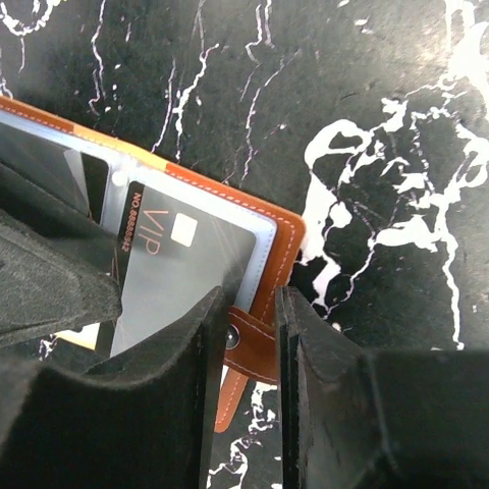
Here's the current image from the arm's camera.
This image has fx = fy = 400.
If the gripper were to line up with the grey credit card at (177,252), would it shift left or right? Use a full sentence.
From the hand's current position, the grey credit card at (177,252) is to the left.
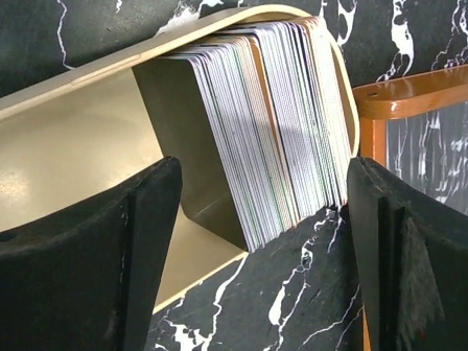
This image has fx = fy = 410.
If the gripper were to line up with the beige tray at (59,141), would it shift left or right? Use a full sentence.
From the hand's current position, the beige tray at (59,141) is to the left.
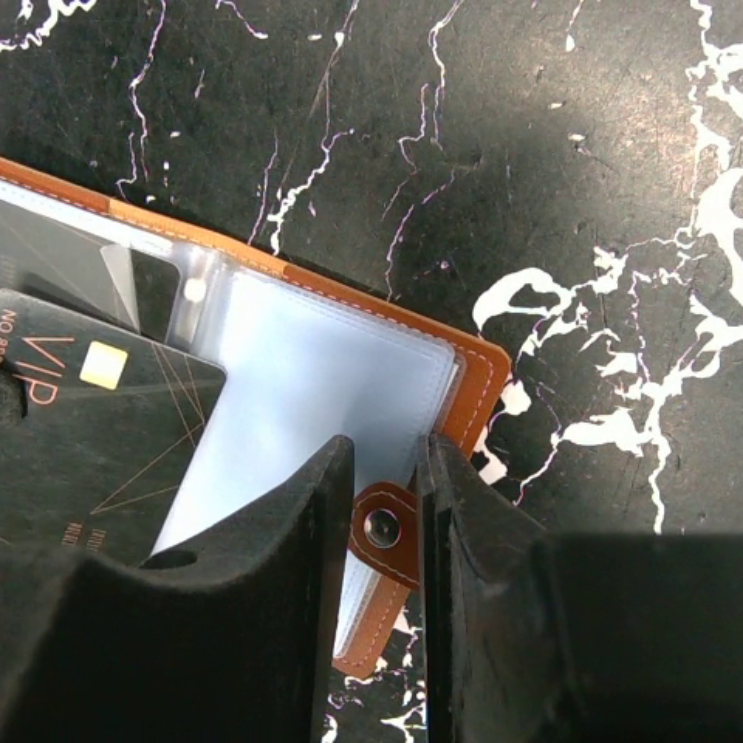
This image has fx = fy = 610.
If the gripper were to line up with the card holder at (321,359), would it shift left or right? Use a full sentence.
From the hand's current position, the card holder at (321,359) is to the left.
